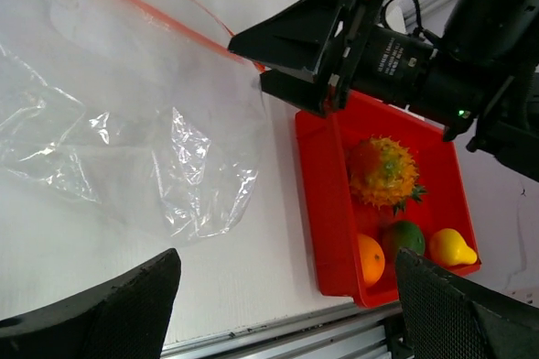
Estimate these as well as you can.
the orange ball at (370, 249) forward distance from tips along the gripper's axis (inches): 7
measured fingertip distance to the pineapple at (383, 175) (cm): 37
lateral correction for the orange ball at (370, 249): right
